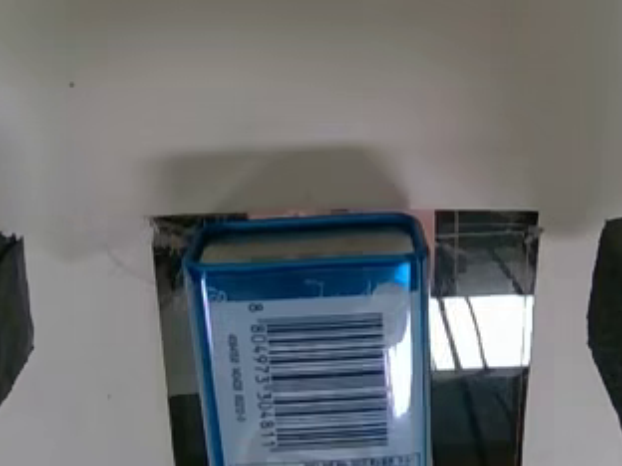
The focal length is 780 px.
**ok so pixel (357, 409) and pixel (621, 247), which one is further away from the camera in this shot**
pixel (357, 409)

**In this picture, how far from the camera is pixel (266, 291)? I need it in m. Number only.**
0.122

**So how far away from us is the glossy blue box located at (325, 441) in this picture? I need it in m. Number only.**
0.132

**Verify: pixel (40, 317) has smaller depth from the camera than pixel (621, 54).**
No

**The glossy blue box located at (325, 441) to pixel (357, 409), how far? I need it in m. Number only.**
0.008

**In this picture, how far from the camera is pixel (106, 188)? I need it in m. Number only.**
0.138

